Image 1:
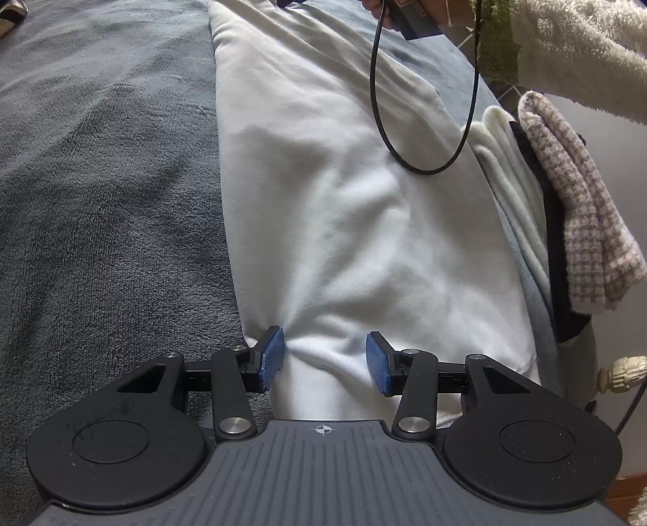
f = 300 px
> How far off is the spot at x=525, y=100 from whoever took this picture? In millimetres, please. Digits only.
270
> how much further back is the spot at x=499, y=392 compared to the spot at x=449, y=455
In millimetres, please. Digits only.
27
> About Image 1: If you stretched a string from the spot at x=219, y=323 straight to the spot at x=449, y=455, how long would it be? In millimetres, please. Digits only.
153
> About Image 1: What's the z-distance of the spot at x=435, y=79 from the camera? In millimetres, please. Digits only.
397
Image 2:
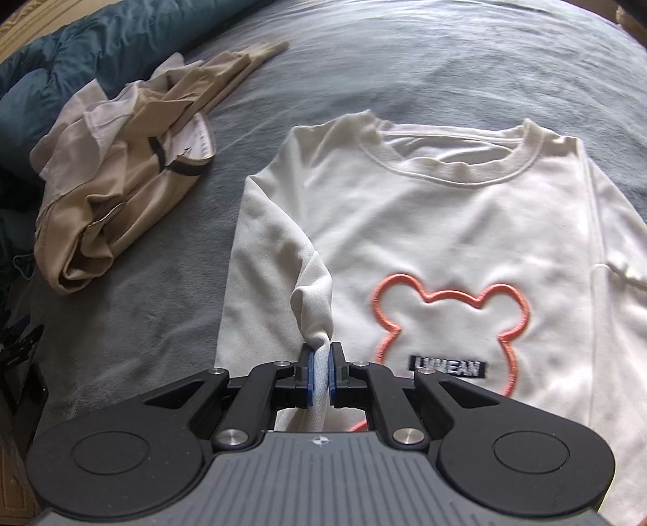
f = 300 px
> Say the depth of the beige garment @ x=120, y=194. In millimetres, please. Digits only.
297
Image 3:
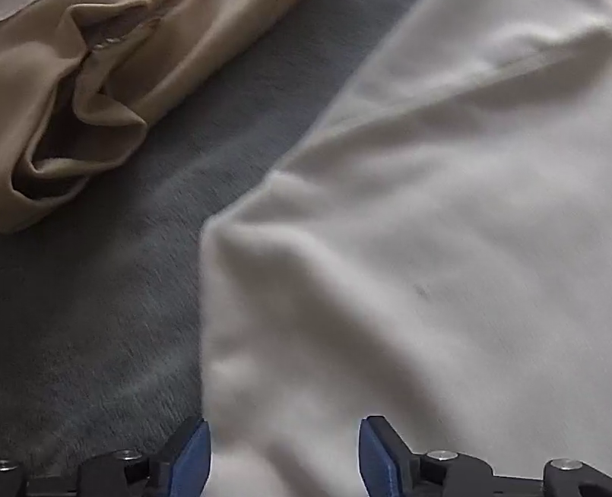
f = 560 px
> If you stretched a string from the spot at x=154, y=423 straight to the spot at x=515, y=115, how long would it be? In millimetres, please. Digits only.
187
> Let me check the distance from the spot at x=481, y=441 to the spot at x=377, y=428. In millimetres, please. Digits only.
51
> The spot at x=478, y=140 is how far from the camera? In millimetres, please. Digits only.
201
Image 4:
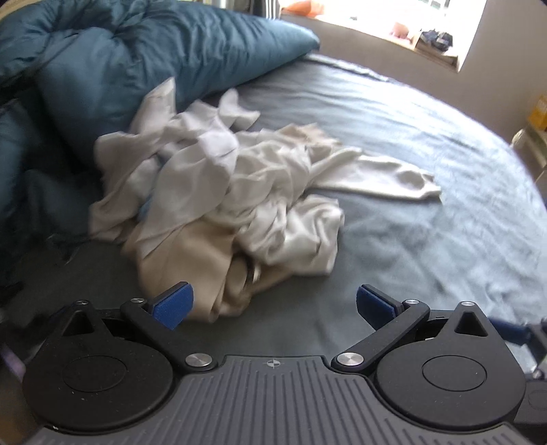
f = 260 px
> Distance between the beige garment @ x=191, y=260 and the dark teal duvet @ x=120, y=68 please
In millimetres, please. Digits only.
423
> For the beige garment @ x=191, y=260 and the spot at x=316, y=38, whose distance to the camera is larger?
spot at x=316, y=38
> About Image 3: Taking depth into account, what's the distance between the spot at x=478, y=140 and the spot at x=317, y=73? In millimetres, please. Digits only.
96
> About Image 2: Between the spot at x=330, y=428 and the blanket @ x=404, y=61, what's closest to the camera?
spot at x=330, y=428
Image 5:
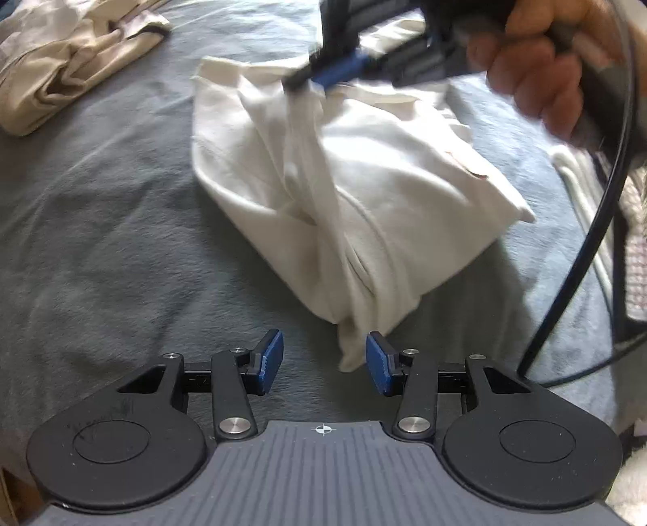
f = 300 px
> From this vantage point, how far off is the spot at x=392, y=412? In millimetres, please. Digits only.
205
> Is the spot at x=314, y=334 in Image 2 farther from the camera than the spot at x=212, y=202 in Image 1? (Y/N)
N
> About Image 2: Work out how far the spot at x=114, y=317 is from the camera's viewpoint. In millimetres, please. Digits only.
267
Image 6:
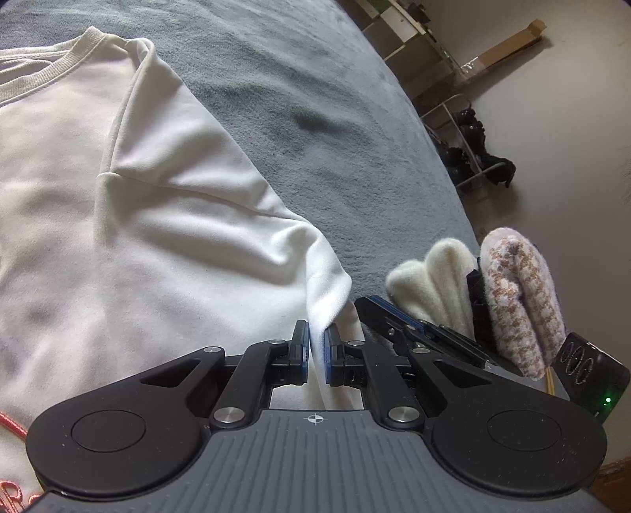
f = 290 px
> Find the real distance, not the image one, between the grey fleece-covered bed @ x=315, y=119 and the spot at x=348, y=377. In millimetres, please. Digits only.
272
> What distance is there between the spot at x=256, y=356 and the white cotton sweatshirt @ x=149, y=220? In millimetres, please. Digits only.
99
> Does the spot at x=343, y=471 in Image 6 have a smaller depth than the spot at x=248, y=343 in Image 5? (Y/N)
Y
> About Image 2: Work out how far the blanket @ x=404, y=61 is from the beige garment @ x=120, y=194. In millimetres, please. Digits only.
397
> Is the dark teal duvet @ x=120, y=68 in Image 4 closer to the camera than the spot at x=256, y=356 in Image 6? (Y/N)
N
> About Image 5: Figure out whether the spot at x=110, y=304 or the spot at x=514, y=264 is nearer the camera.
spot at x=110, y=304
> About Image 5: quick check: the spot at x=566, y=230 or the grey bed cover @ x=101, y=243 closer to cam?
grey bed cover @ x=101, y=243
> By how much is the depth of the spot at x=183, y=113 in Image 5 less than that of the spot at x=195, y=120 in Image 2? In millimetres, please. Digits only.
108
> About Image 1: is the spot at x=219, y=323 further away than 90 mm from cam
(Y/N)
Y
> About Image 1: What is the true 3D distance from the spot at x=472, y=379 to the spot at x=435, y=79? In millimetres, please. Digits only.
482
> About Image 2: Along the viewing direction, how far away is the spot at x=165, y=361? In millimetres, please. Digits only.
228
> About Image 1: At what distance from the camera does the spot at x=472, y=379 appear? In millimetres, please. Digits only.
80
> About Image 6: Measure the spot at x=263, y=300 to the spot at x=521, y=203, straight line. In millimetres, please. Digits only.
1535
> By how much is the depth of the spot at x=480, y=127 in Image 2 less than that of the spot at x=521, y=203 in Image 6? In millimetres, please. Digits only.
993
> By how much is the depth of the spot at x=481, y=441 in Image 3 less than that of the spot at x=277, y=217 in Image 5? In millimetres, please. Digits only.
52
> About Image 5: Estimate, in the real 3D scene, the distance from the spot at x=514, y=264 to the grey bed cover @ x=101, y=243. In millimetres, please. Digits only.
409
